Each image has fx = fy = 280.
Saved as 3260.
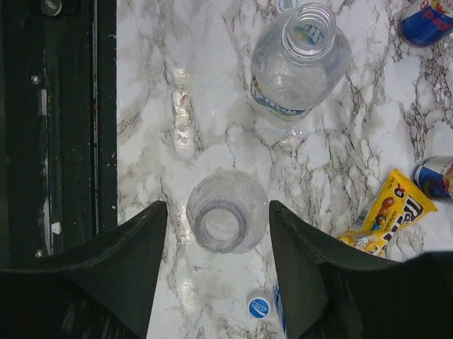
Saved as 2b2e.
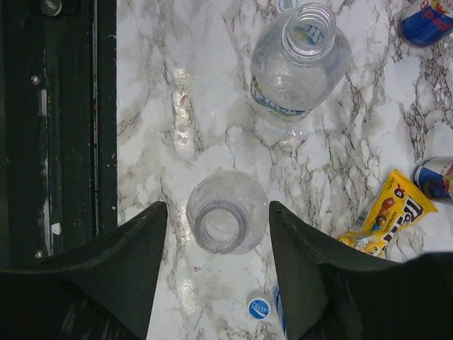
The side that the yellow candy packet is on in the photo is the right.
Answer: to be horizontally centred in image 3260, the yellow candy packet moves left.
